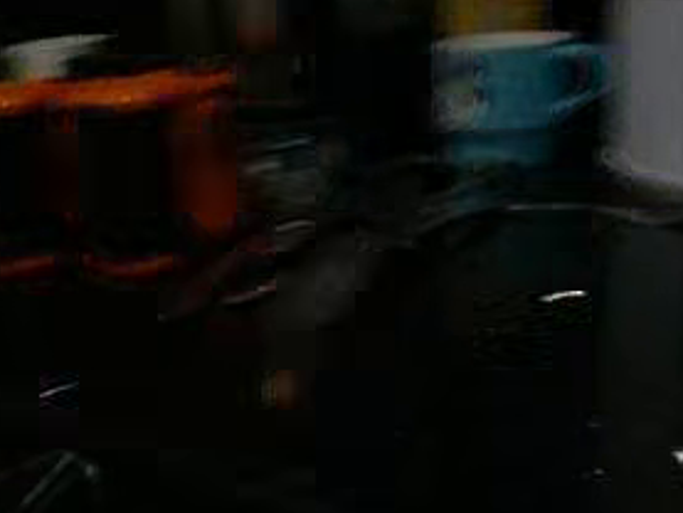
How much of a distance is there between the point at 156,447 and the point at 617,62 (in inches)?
15.19

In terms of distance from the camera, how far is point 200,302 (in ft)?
1.455

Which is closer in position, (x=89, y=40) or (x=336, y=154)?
(x=336, y=154)

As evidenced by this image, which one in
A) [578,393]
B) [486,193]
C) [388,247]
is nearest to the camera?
[578,393]

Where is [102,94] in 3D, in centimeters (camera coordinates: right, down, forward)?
(-11.3, -7.6, 48.1)

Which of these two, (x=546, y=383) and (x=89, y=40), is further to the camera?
(x=89, y=40)

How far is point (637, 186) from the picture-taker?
57.8 centimetres

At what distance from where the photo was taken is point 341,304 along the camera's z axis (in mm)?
427

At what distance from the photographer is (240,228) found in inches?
20.60

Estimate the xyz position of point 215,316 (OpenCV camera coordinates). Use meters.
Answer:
(-0.054, 0.026, 0.428)

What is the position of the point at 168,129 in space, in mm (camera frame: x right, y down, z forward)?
(-82, -60, 483)

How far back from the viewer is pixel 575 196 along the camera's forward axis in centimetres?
56.9

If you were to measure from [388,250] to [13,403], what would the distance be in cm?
18.4

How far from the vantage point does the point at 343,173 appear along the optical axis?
0.619 meters

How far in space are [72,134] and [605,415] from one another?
0.973 feet

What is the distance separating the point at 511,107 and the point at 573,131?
0.046 meters

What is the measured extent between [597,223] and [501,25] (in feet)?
0.791

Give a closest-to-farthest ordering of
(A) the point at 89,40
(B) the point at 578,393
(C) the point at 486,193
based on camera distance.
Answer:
(B) the point at 578,393 < (C) the point at 486,193 < (A) the point at 89,40

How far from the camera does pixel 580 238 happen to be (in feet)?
1.634

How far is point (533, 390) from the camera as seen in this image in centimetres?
33.9

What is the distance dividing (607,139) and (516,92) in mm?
71

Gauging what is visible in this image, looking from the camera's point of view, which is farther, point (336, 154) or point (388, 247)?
point (336, 154)

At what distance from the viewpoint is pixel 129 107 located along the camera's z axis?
47.3 cm
